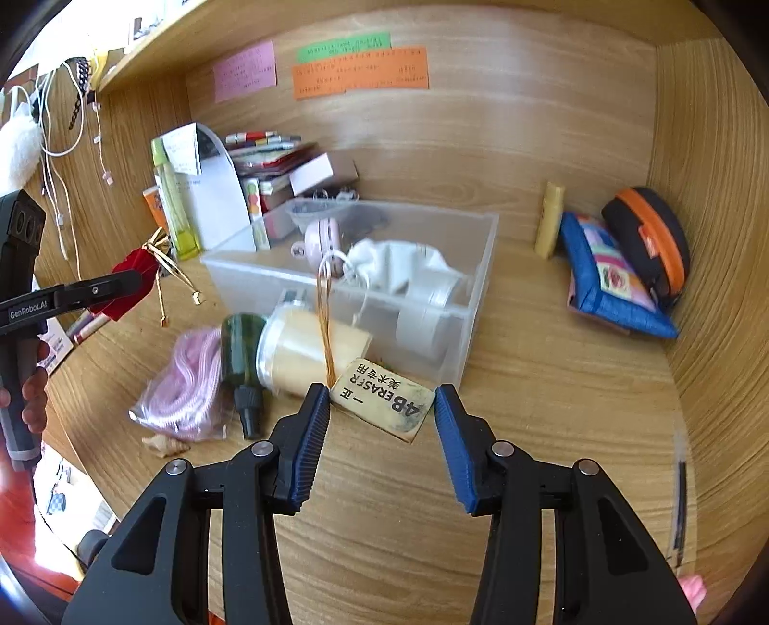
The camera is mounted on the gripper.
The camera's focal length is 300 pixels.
Looking at this picture, how long is the eraser?
It's 0.039m long.
Which is farther out, the eraser or the desk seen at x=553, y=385?
The desk, by depth.
